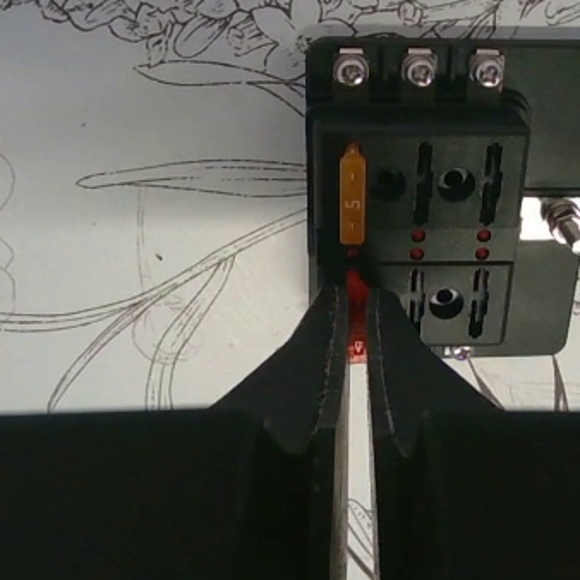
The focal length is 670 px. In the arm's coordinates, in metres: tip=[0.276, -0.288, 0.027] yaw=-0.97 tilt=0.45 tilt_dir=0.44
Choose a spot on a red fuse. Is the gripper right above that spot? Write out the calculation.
Red fuse: pixel (357, 304)
Spot straight below the gripper: (336, 246)
Offset right in the image ≈ 0.003 m
Offset up in the image ≈ 0.010 m (as if seen from straight overhead; perspective puts the point's pixel below the landing spot)
Image right, in the arm's axes = (cos(yaw), sin(yaw)) = (cos(-0.97), sin(-0.97)) = (0.565, -0.825)
Image up, in the arm's axes = (-sin(yaw), cos(yaw)) = (0.825, 0.565)
Move = offset right × image right + offset up × image up = 0.003 × (0.565, -0.825) + 0.010 × (0.825, 0.565) = (0.010, 0.003) m
Goal = tip + move = (0.276, -0.288) + (0.010, 0.003) = (0.286, -0.285) m
Length of the move = √(0.010² + 0.003²) = 0.010 m
Lined up (within 0.02 m)? 0.010 < 0.02, so yes
